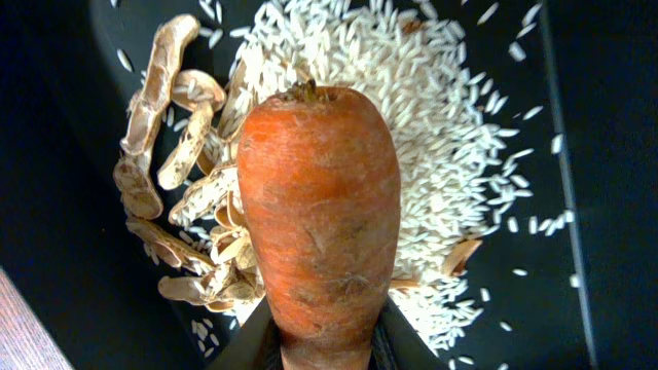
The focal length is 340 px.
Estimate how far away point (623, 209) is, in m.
0.118
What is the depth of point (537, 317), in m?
0.143
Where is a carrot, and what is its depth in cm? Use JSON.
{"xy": [319, 171], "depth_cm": 5.8}
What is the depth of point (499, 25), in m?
0.110
